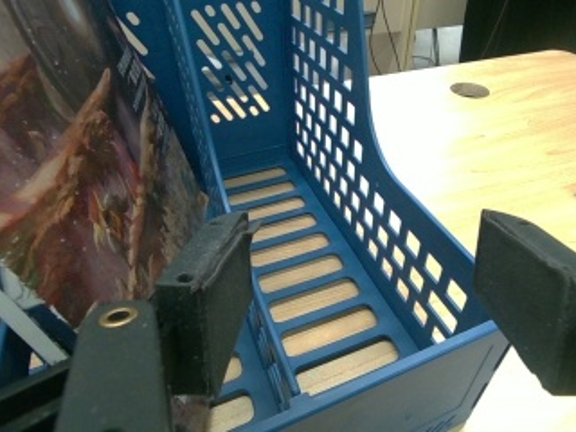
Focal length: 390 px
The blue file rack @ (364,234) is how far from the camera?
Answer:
24.1 centimetres
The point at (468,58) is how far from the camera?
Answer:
142.5 centimetres
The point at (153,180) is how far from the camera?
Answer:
21.7 centimetres
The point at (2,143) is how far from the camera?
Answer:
10.9 centimetres
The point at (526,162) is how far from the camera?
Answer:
35.2 centimetres
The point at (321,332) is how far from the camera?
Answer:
22.6 centimetres
